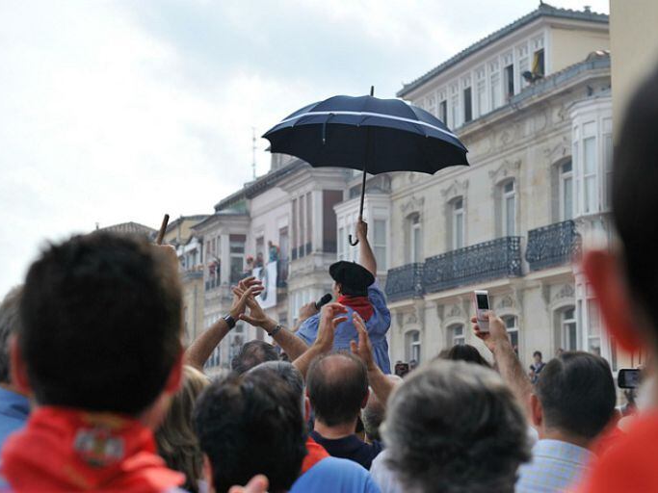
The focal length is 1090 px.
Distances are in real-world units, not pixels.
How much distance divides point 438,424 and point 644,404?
131 centimetres

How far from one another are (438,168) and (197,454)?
5753mm

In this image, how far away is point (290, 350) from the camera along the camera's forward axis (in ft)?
22.1

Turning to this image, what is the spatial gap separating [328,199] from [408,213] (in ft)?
32.4

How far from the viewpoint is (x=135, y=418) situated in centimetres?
188

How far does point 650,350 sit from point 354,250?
131 feet

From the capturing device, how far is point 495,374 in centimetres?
287

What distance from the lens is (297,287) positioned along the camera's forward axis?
161 feet

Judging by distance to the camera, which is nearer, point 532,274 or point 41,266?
point 41,266

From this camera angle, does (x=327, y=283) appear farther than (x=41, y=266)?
Yes

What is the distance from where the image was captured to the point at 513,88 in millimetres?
33632

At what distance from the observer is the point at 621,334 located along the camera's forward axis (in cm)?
132

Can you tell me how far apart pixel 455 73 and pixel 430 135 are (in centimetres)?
2918

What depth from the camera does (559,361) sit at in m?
4.17

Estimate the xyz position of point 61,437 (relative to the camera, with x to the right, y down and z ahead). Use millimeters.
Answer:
(-433, 310, 1764)

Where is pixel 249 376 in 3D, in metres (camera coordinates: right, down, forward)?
(-0.26, 0.43, 3.61)

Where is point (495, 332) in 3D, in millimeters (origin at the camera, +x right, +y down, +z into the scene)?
(815, 422, 5358)

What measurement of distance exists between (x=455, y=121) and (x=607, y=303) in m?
35.7

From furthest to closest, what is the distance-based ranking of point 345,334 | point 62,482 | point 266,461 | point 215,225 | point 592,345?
1. point 215,225
2. point 592,345
3. point 345,334
4. point 266,461
5. point 62,482

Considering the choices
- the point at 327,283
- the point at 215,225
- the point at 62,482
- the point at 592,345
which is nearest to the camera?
the point at 62,482

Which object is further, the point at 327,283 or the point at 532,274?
the point at 327,283

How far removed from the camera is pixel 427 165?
920cm

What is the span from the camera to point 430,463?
264cm
